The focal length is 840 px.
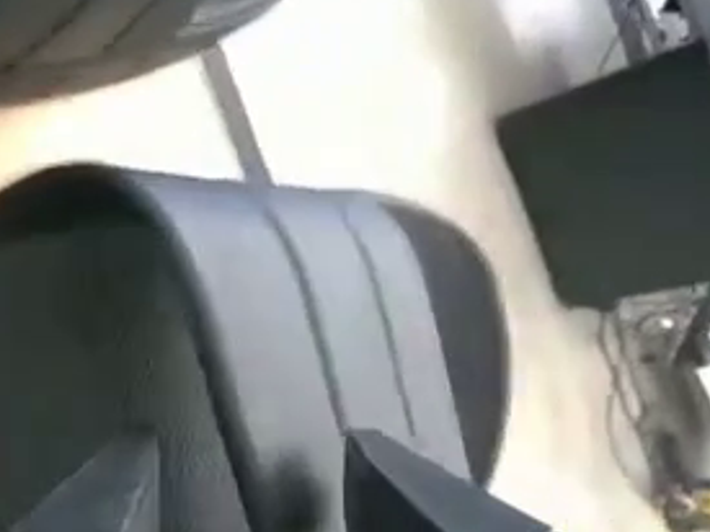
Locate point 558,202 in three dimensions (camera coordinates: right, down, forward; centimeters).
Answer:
(54.5, -17.0, 249.4)

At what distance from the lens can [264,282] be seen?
0.118m

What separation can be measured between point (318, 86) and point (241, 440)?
1.906 meters

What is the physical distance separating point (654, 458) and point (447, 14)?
1.471 meters

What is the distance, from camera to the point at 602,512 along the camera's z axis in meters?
2.443

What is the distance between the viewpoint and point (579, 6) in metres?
3.145

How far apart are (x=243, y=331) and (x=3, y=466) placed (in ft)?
0.141

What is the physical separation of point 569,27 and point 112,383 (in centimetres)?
312.3

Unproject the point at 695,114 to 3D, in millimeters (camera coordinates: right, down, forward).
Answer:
(829, -371, 2323)

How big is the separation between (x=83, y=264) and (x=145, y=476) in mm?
45

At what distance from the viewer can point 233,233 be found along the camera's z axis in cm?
11.6

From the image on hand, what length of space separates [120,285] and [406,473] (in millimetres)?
51

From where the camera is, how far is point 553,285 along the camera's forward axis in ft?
8.387

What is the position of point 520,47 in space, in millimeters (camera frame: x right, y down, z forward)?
(483, -661, 2758)

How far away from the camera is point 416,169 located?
2.179 meters

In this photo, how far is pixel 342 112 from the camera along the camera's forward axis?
78.97 inches

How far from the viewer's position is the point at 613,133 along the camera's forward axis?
94.48 inches

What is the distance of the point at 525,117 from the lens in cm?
247.1
